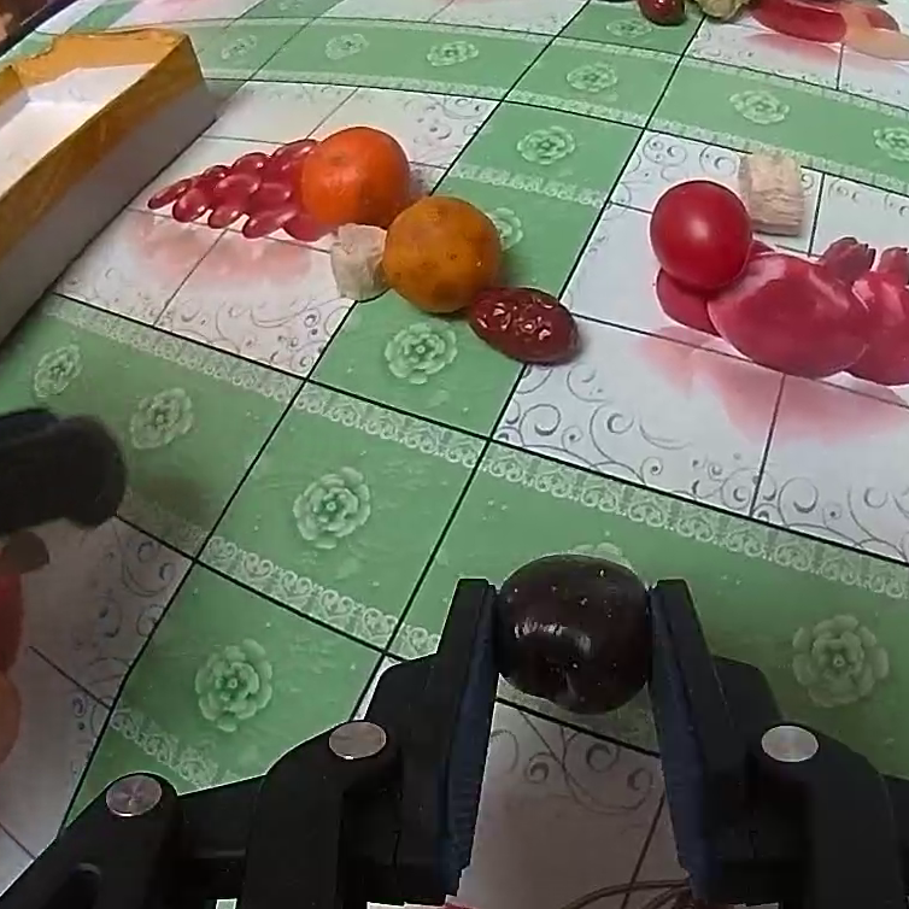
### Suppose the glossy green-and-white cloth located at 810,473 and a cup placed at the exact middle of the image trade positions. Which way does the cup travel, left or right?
Right.

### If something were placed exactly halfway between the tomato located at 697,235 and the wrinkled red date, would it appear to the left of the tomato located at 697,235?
Yes.

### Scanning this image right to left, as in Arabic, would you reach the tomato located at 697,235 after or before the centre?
Before.

